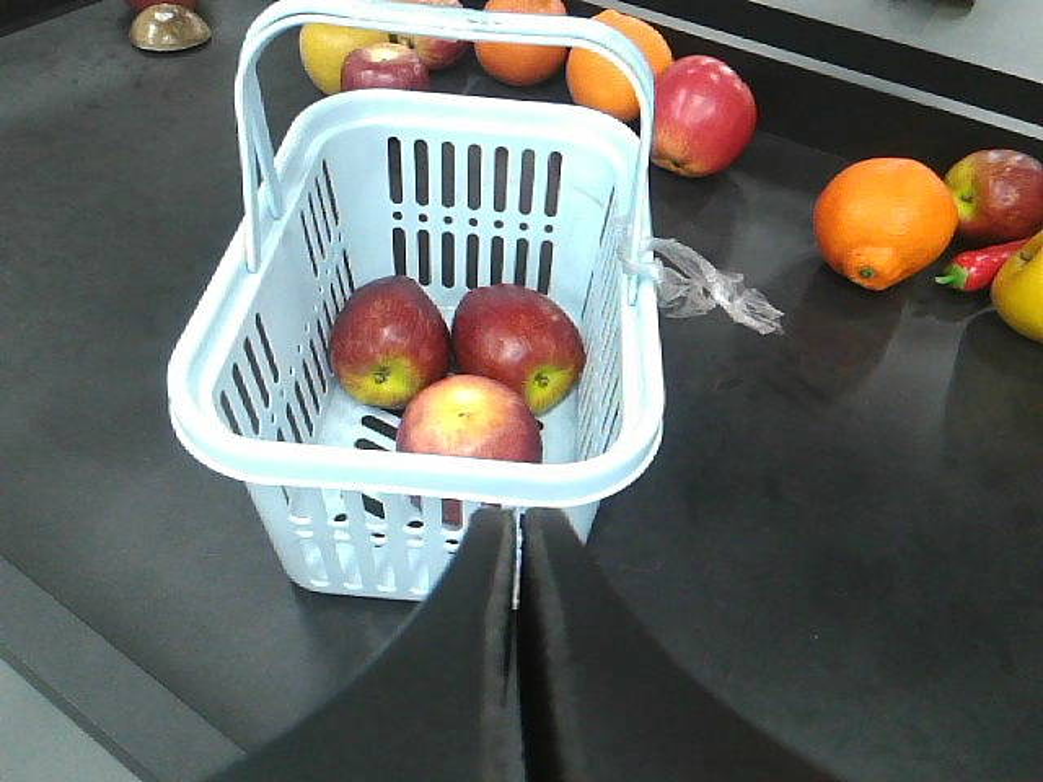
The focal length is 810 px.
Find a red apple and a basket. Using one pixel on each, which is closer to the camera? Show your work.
Red apple: at (704, 105), depth ≈ 65.0 cm
Basket: at (458, 194), depth ≈ 50.7 cm
Comparison: 50.7 < 65.0
Closer: basket
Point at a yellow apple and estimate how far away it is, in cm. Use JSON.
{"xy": [1019, 281], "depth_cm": 56.2}
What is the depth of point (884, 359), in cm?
56.9
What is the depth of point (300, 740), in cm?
6.2
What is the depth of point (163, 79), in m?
0.78
